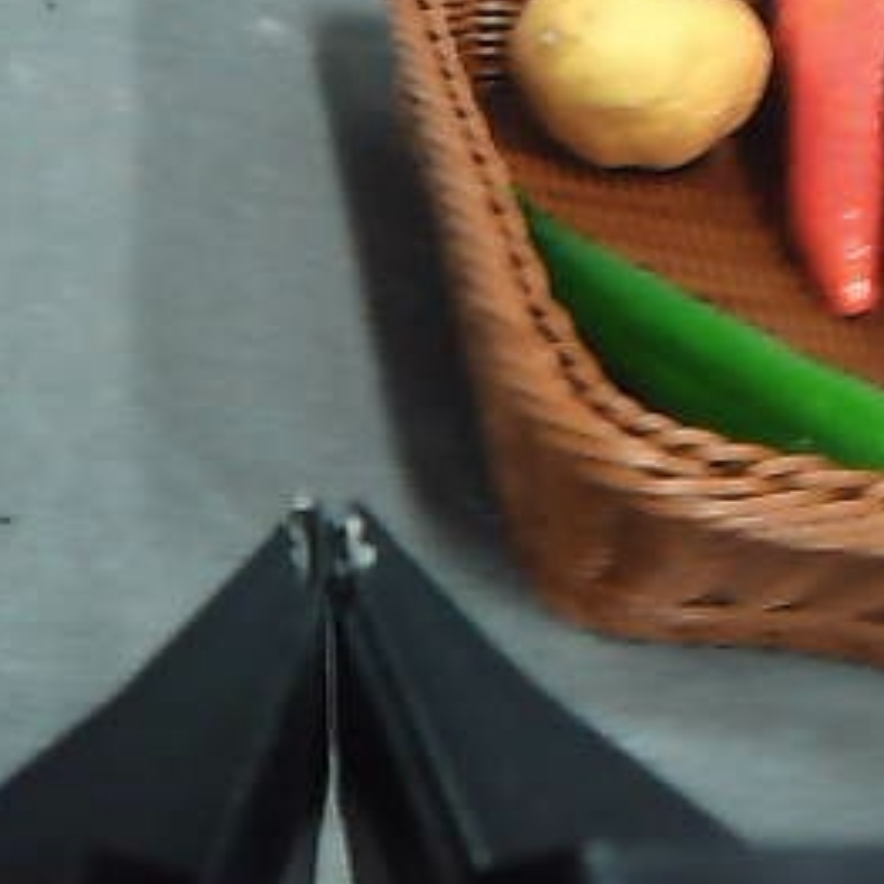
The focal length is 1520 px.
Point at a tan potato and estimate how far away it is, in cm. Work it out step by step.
Pixel: (636, 58)
Edge pixels: (525, 2), (742, 123)
Span in pixels = √((742 - 525)² + (123 - 2)²) = 248 px
Real span ≈ 7.7 cm
Depth = focal length · real span / span in pixels = 1520 · 7.7 / 248 = 47.2 cm
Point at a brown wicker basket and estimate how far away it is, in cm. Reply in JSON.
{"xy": [643, 499], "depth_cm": 26.1}
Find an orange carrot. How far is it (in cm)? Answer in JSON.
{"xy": [841, 112], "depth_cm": 46.0}
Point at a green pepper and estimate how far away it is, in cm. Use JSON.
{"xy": [761, 378], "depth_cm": 34.0}
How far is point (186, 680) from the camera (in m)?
0.097
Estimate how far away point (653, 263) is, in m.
0.432
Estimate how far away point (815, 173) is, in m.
0.452
